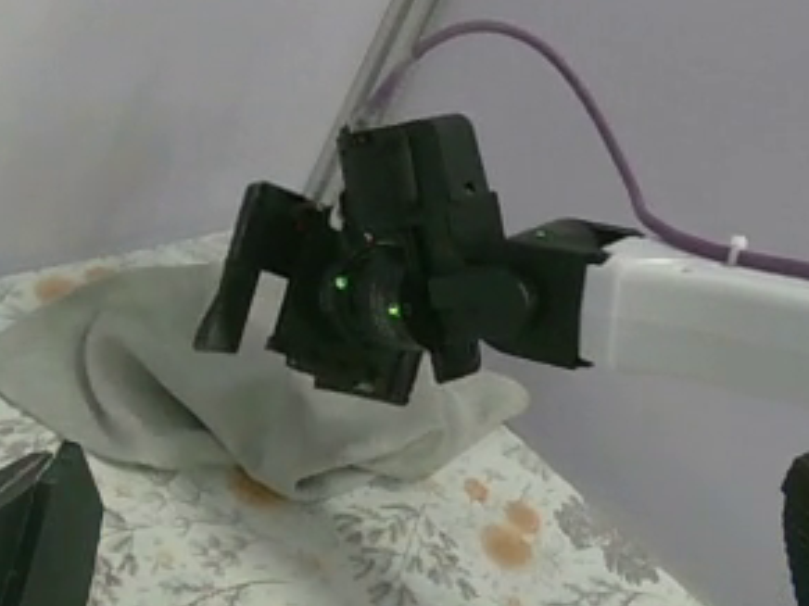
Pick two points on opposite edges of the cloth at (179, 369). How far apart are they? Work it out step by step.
Real span ≈ 30.2 cm
Edges: (30, 311), (437, 469)
Span in pixels = √((437 − 30)² + (469 − 311)²) = 437 px
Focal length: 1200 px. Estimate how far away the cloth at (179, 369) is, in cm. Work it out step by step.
Depth = focal length × real span / span in pixels = 1200 × 30.2 / 437 = 82.9 cm
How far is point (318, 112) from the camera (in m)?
1.006
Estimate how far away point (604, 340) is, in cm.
55.5
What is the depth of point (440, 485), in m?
0.855
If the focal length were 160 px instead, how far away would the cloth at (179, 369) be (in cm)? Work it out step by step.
Depth = focal length × real span / span in pixels = 160 × 30.2 / 437 = 11.1 cm
